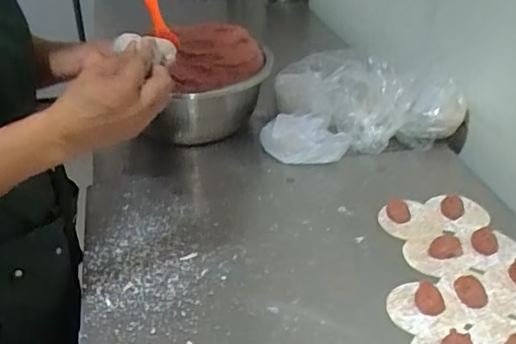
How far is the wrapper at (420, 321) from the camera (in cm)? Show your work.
Edge pixels: (385, 309), (454, 309)
Real size ≈ 8.0 cm
Size in the image = 454 − 385 = 69 px
Focal length ≈ 550 px
Distance from the camera = focal length × real size / size in the image = 550 × 8.0 / 69 = 63.8 cm
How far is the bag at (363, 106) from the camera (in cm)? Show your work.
Edge pixels: (260, 131), (466, 104)
Real size ≈ 33.0 cm
Size in the image = √((466 − 260)² + (131 − 104)²) = 208 px
Distance from the camera = focal length × real size / size in the image = 550 × 33.0 / 208 = 87.3 cm
